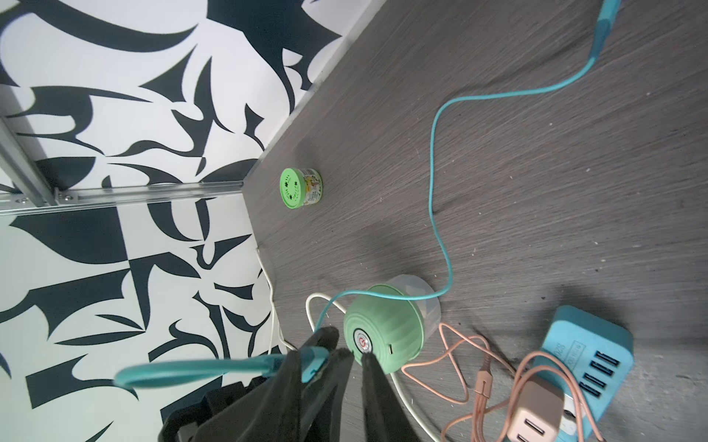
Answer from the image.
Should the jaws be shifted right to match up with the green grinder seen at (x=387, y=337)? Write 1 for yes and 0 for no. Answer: 1
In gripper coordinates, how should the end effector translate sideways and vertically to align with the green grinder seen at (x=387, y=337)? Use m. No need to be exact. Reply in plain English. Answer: To line the gripper up with the green grinder seen at (x=387, y=337) in its own frame, it should move 0.05 metres to the right and 0.12 metres down.
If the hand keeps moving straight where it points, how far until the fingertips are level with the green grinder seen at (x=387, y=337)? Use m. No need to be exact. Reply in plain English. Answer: The forward offset of the green grinder seen at (x=387, y=337) from the gripper's fingertips along the approach axis is 0.11 metres.
